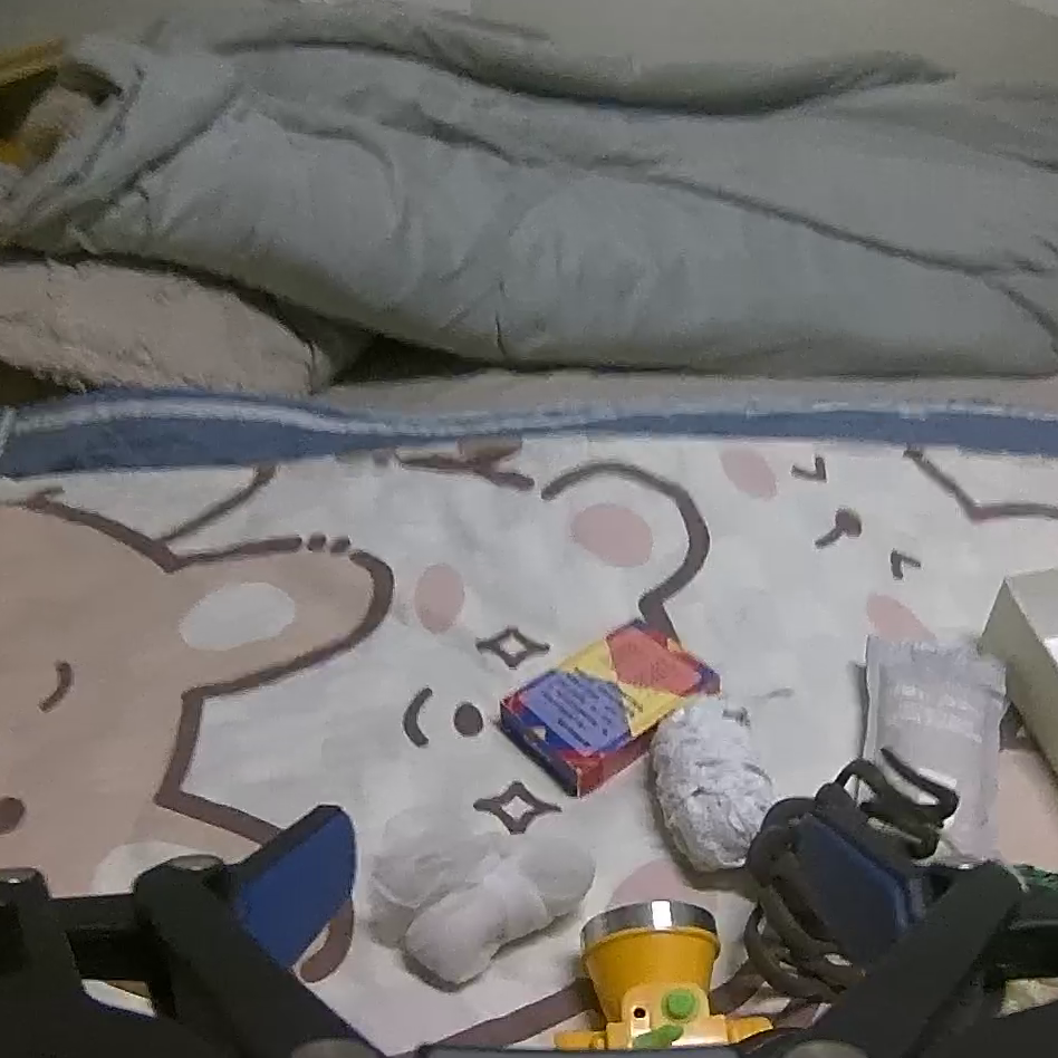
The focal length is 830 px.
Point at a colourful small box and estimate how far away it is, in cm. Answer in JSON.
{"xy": [589, 715], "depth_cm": 38.4}
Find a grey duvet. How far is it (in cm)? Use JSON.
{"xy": [446, 181], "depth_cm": 62.4}
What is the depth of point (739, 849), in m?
0.316
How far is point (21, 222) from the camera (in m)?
0.451
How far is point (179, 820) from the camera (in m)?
0.340
